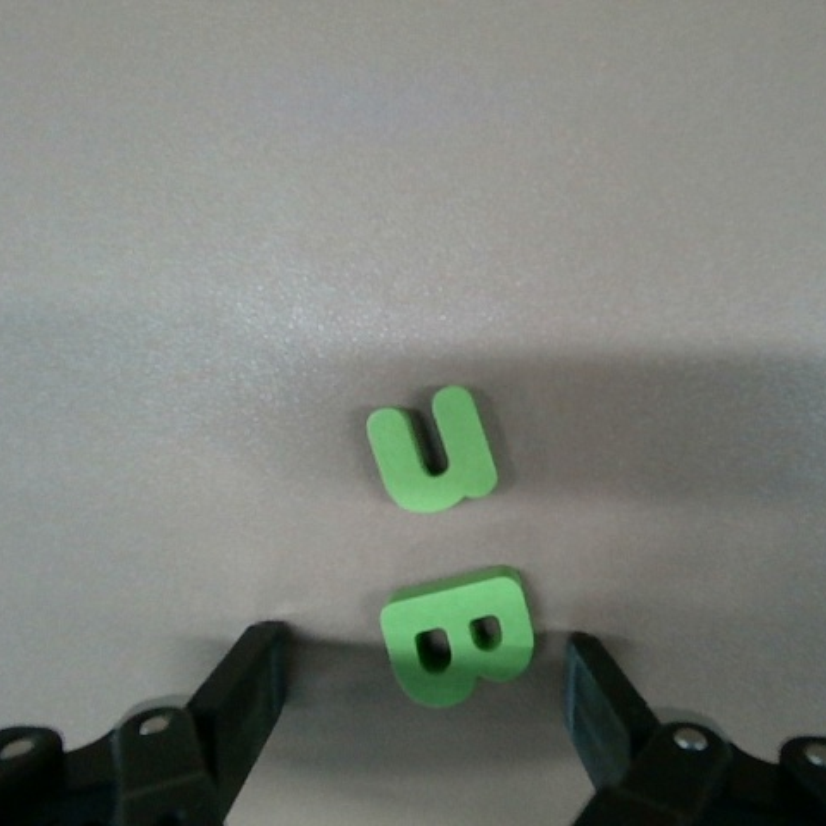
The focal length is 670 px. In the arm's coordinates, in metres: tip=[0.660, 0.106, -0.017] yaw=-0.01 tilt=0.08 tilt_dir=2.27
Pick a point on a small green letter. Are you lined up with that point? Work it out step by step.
Small green letter: pixel (462, 628)
Going straight down, the gripper lands at: (428, 672)
Offset right in the image ~ 0.011 m
Offset up in the image ~ 0.017 m
Image right, in the arm's axes = (cos(yaw), sin(yaw)) = (cos(-0.01), sin(-0.01)) = (1.000, -0.010)
Image up, in the arm's axes = (-sin(yaw), cos(yaw)) = (0.010, 1.000)
Move = offset right * image right + offset up * image up = 0.011 * (1.000, -0.010) + 0.017 * (0.010, 1.000) = (0.011, 0.017) m
Goal = tip + move = (0.660, 0.106) + (0.011, 0.017) = (0.671, 0.123) m
Distance to move = sqrt(0.011**2 + 0.017**2) = 0.02025 m
Lined up (within 0.02 m)? 0.02025 >= 0.02, so no
